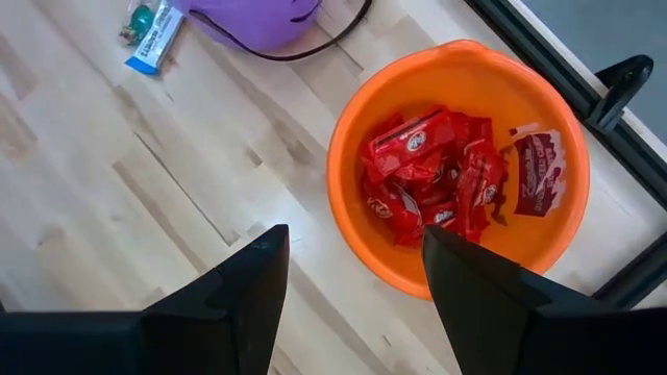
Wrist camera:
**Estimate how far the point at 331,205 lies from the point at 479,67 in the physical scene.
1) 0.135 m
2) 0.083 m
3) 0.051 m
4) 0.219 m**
1

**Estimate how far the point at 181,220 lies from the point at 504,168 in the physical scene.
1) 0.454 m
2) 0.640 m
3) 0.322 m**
3

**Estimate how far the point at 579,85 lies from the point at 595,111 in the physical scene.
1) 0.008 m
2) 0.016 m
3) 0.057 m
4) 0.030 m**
4

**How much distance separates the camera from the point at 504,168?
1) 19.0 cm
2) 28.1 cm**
2

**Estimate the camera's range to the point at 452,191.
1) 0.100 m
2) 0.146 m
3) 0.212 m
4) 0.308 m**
4

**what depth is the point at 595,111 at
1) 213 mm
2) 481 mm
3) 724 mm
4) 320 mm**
4

